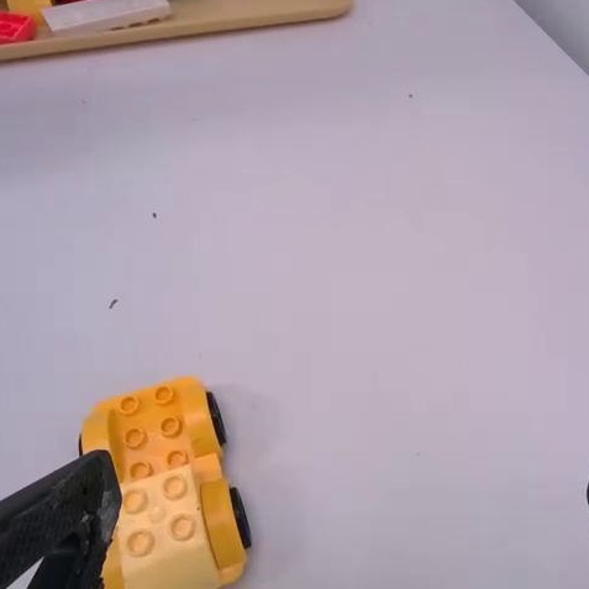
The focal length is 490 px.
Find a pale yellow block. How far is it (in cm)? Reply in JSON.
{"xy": [159, 534], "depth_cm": 18.7}
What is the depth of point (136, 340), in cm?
26.9
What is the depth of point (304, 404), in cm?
25.9
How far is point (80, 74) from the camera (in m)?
0.380
